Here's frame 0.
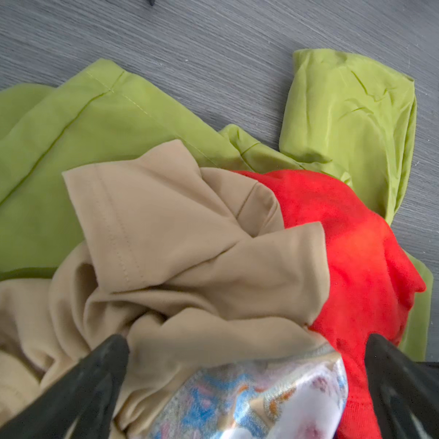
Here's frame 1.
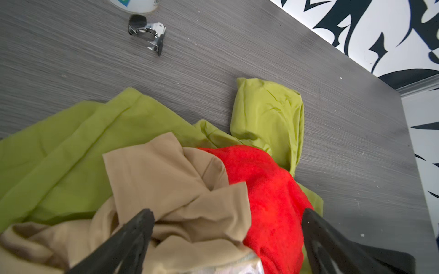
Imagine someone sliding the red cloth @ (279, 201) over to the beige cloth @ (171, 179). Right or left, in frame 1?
Left

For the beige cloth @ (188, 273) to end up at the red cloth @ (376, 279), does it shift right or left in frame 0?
Right

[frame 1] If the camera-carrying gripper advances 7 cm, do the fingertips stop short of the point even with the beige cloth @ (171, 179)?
No

